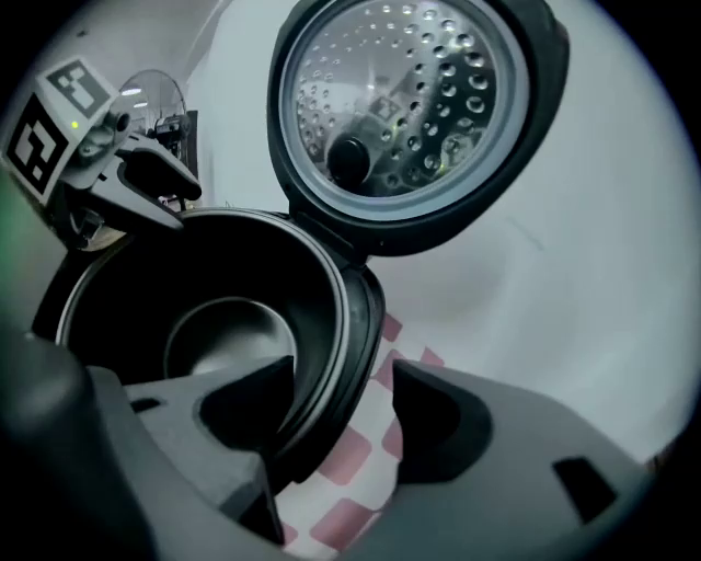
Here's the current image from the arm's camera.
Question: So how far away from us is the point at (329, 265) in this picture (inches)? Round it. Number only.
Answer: 5

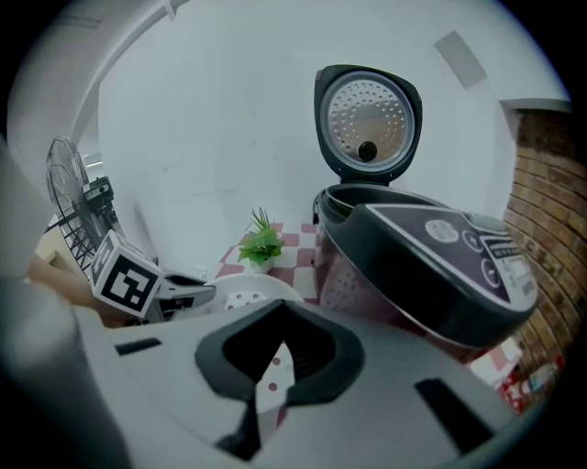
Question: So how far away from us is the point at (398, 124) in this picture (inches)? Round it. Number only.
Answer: 9

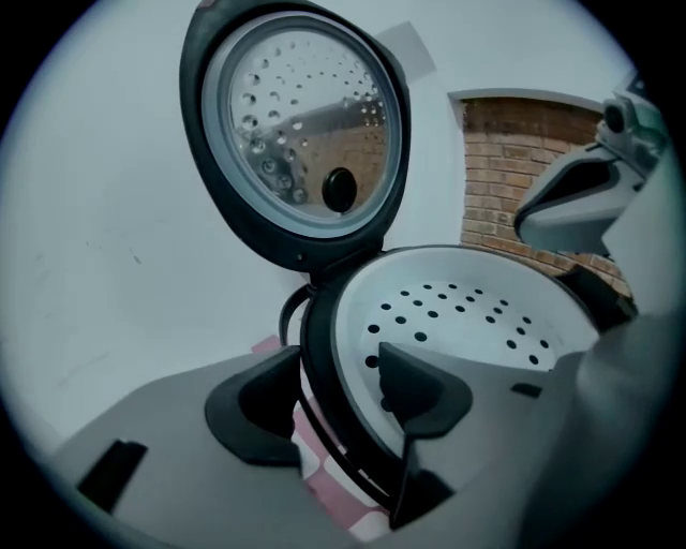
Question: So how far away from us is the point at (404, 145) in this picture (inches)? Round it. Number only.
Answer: 7

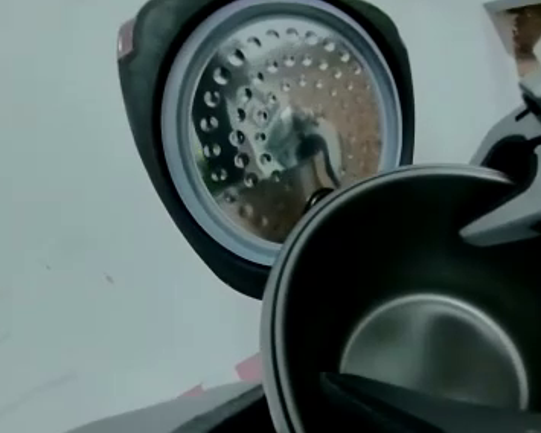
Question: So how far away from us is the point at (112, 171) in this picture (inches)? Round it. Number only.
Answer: 11

